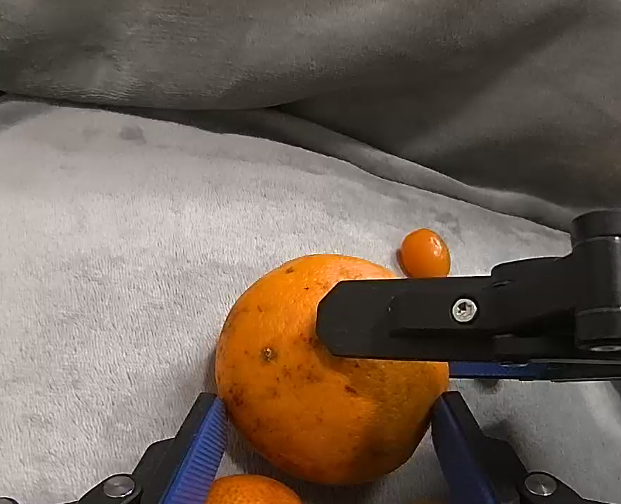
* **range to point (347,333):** 0.102m
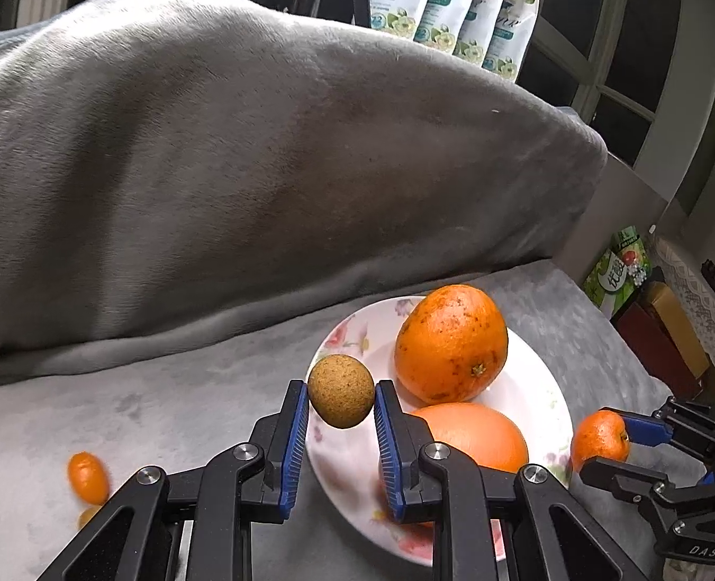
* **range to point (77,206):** 0.108m
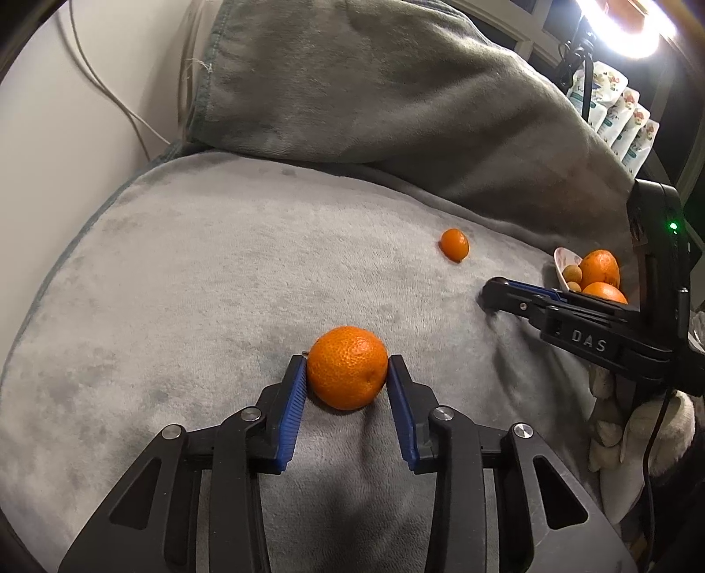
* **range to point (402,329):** 0.156m
